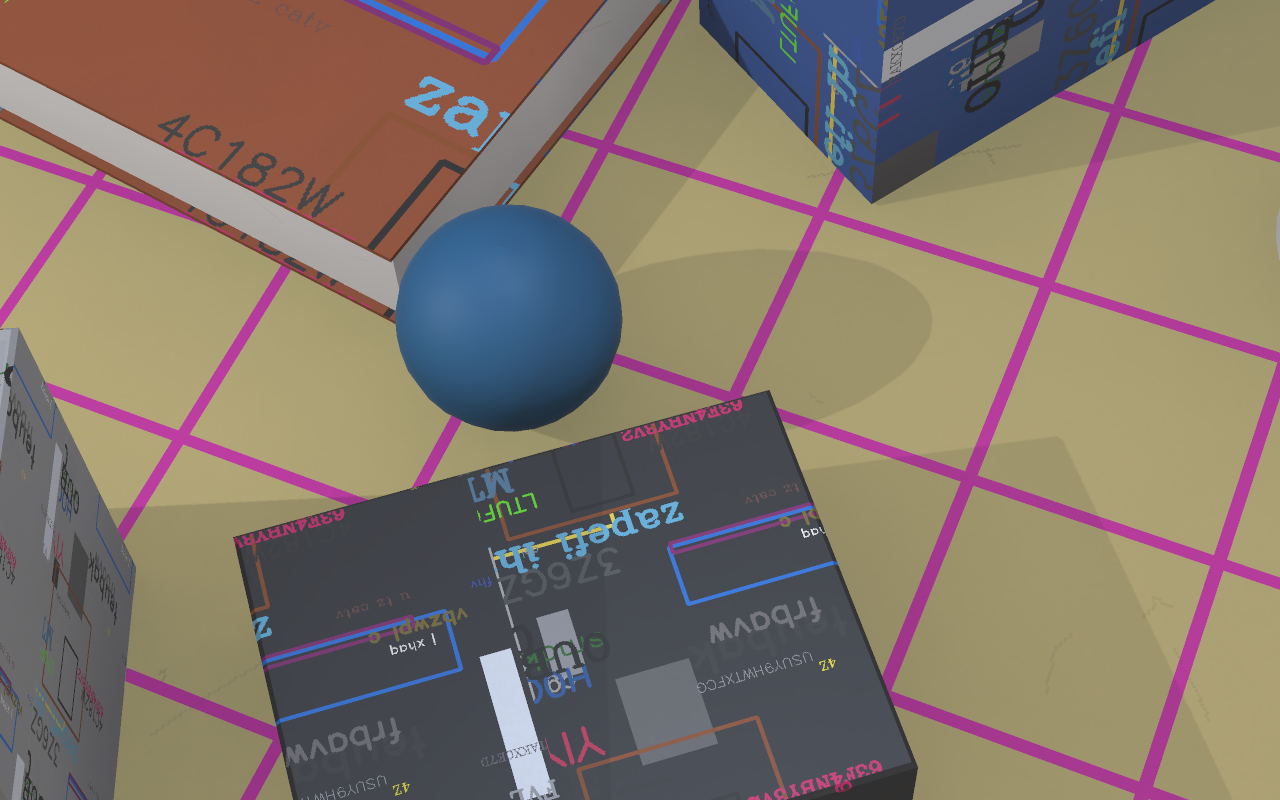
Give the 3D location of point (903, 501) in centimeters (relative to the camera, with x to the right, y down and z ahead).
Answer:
(4.6, 1.8, 39.2)

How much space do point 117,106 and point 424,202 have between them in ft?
0.21

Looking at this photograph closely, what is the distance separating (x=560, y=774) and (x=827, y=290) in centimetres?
12.1

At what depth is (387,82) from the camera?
1.372 ft

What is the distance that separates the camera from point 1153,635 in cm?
37.6

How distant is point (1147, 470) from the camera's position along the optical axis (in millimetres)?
393

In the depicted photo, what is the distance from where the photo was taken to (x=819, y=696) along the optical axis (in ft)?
1.12

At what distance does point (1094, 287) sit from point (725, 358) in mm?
70

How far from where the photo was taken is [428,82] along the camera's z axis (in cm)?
41.8

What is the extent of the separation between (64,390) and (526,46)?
0.352 ft

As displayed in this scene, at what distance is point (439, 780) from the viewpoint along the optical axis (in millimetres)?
336

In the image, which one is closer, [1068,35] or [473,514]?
[473,514]

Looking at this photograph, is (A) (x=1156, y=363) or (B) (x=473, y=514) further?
(A) (x=1156, y=363)

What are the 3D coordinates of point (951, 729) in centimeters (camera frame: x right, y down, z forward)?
(5.2, 5.4, 36.8)

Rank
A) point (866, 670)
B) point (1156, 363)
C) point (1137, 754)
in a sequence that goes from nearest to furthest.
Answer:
point (866, 670) → point (1137, 754) → point (1156, 363)

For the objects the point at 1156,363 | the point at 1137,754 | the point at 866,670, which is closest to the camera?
the point at 866,670

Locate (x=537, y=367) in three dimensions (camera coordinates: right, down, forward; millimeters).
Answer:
(-17, -5, 375)

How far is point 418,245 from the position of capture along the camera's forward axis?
40.7 cm

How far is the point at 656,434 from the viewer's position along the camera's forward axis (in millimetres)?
367

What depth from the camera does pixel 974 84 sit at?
1.364 feet

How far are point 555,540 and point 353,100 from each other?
0.348 ft

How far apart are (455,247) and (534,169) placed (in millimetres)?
60
